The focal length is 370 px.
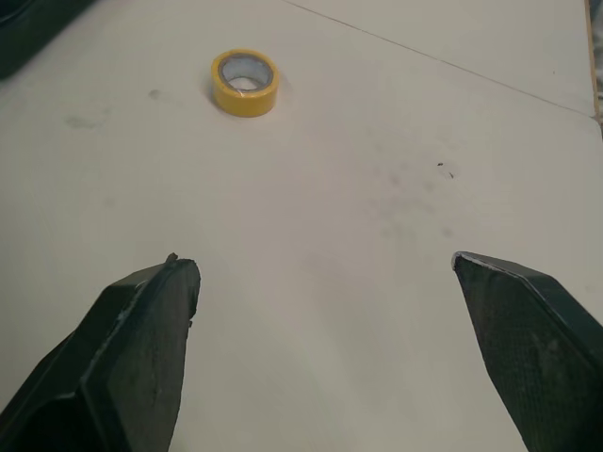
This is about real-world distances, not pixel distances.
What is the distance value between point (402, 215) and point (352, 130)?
0.072 meters

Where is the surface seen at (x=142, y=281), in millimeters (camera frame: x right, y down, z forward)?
(-32, 11, 74)

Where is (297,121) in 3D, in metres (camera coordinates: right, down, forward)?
(-0.003, -0.072, 0.258)

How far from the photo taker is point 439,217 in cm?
24.5

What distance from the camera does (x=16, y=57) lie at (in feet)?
0.761

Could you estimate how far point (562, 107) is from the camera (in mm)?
331

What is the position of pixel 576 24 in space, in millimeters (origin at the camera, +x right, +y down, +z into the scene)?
(300, -220, 401)

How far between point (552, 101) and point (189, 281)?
37.1cm

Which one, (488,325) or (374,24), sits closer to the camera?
(488,325)

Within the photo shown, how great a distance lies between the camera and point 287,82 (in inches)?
10.67

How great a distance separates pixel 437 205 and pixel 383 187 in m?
0.039

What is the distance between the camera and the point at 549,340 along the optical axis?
6.3 centimetres

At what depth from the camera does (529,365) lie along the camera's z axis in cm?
6.9

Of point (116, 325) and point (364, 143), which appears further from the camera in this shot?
point (364, 143)

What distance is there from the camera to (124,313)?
6.4cm

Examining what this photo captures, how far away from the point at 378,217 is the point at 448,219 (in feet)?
0.165

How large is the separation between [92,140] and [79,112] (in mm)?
24

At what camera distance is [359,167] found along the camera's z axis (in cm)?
25.1

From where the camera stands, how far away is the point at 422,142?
10.75 inches

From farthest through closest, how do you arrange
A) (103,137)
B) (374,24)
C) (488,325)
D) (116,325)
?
(374,24) > (103,137) > (488,325) > (116,325)

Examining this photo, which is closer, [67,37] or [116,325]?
[116,325]

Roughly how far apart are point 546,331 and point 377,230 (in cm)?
16.8

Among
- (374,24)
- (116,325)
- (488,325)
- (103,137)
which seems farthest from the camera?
(374,24)
